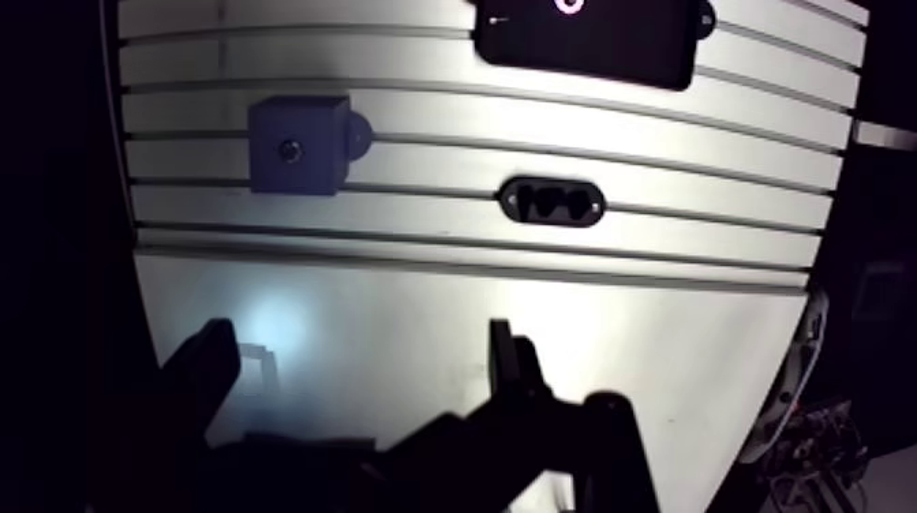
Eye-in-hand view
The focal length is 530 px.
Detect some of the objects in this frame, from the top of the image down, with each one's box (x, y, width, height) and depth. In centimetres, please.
1. black rectangular device: [475, 0, 228, 90]; 42.6 cm
2. purple box: [248, 97, 125, 99]; 40.2 cm
3. black oval socket: [497, 176, 109, 52]; 47.2 cm

